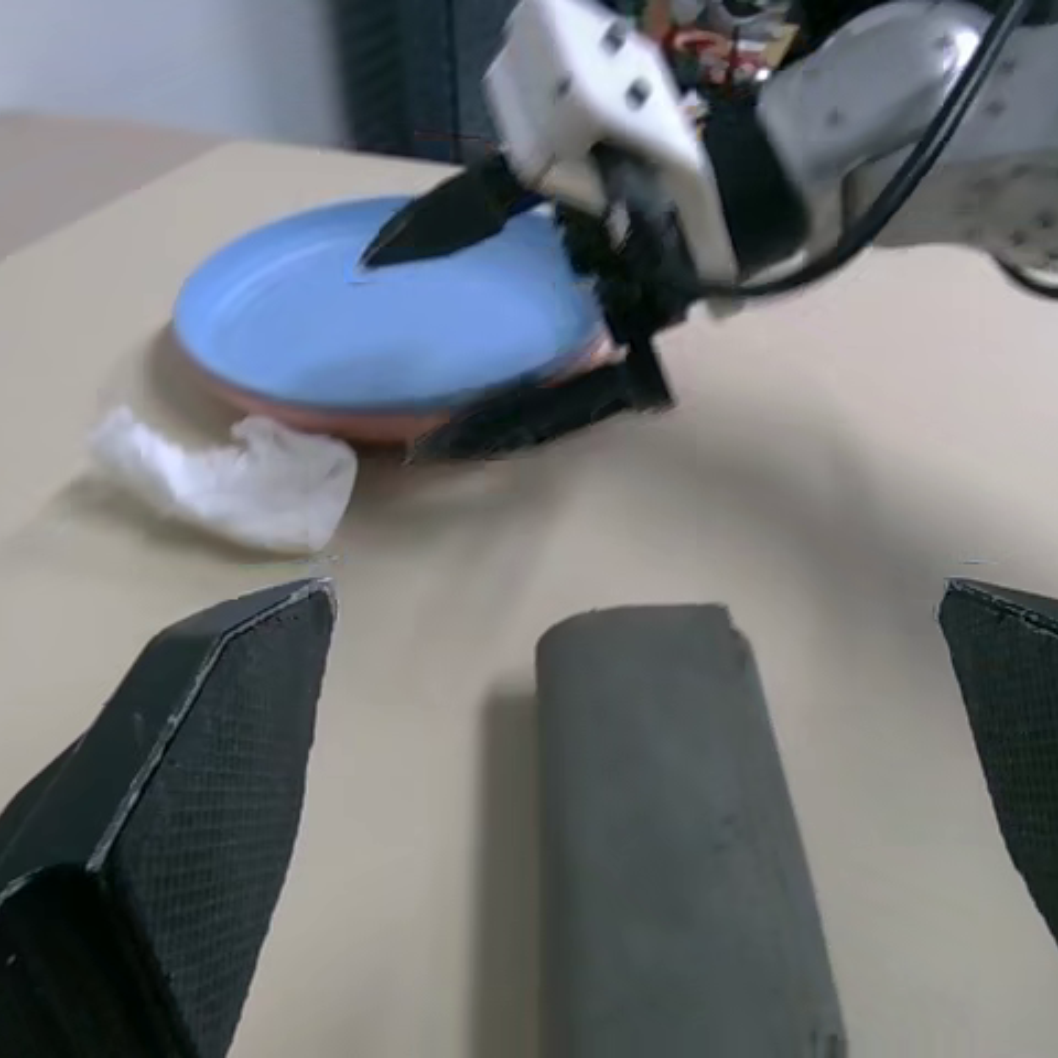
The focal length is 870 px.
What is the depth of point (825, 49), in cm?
25.4
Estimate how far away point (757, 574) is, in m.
0.296
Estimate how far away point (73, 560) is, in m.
0.292
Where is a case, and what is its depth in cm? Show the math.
Position in the image: (666, 838)
Opposite edges: (540, 833), (798, 830)
Apparent size = √((798 - 540)² + (833 - 830)²) = 258 px
Physical size ≈ 5.7 cm
Depth = focal length · physical size / apparent size = 870 · 5.7 / 258 = 19.2 cm
